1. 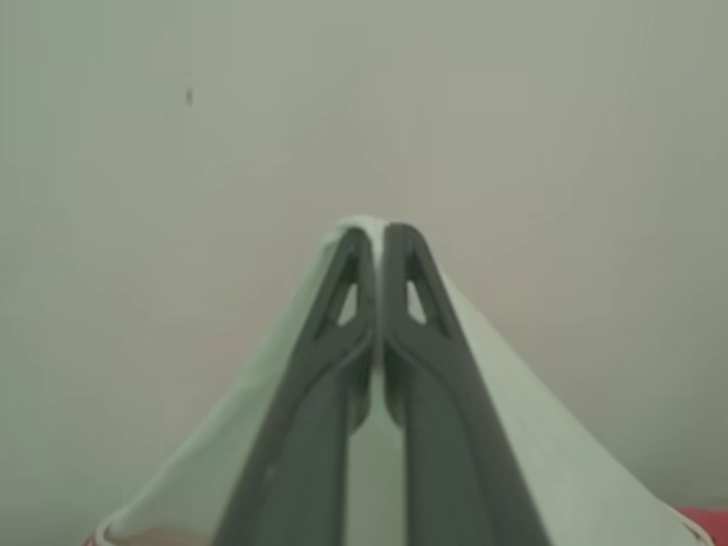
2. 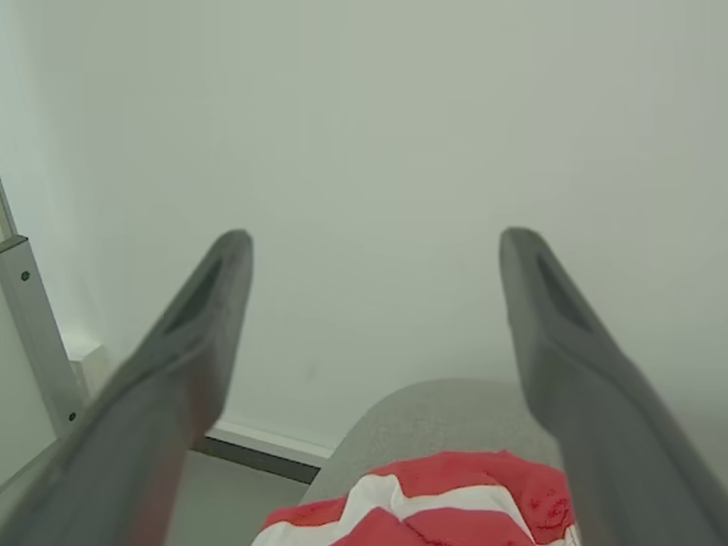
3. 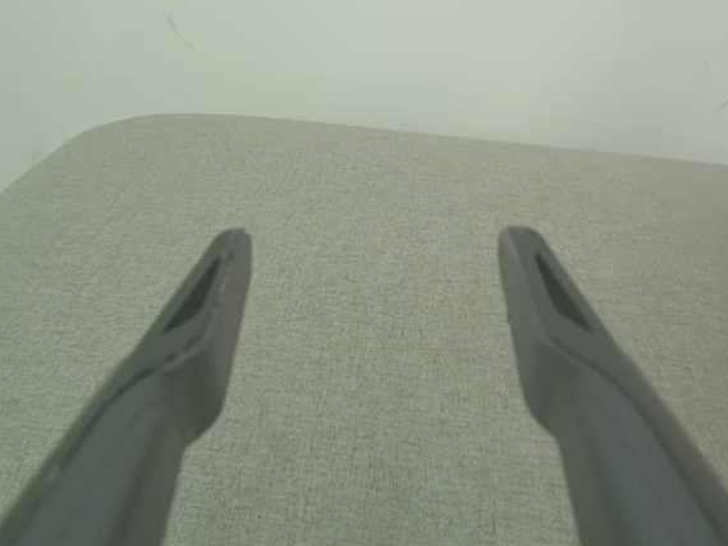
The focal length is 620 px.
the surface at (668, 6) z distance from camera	0.580 m.
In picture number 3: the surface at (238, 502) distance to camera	0.248 m.
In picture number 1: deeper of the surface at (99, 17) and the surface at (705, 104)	The surface at (705, 104).
